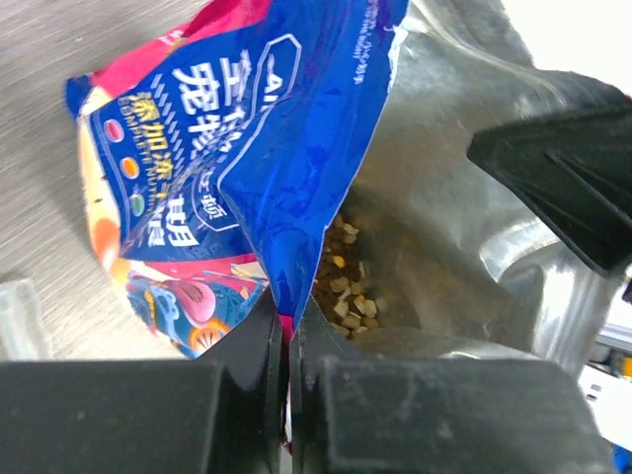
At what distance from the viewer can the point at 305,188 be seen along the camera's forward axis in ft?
0.359

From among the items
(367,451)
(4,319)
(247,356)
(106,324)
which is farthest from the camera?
(106,324)

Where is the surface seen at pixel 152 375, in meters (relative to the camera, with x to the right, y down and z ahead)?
(-0.013, 0.011, 0.033)

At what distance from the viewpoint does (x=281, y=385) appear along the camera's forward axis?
0.290 ft

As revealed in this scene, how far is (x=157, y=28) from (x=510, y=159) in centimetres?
31.9

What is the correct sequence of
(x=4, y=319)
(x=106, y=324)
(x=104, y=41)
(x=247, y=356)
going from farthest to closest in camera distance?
(x=106, y=324), (x=104, y=41), (x=4, y=319), (x=247, y=356)

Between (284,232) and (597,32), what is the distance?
56.7 cm

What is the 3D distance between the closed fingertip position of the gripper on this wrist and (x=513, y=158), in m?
0.117

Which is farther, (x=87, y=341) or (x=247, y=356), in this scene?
(x=87, y=341)

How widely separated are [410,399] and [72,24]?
40.2cm

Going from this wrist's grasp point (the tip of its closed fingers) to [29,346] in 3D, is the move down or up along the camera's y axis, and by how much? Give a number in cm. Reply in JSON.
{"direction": "down", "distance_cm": 7.0}

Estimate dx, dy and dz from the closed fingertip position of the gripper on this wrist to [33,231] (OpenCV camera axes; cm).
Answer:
(-21.7, -2.3, 18.1)

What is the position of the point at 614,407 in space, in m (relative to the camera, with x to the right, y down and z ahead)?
(0.268, 0.153, 0.393)

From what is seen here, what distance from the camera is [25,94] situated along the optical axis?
316 millimetres

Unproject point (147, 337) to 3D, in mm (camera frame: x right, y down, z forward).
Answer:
(-157, 94, 390)

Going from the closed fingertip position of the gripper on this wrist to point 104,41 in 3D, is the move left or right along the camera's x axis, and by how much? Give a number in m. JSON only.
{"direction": "left", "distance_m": 0.164}

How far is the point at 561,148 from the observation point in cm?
17.3

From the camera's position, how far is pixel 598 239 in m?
0.179

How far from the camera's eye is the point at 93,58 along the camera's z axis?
339 millimetres

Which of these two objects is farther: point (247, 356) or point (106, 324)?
point (106, 324)

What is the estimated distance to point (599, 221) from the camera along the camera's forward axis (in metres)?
0.176

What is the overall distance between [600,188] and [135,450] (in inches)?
7.51

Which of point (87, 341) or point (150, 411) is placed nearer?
point (150, 411)

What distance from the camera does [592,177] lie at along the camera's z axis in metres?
0.170

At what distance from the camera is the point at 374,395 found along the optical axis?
3.3cm

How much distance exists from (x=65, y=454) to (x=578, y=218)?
0.199 metres
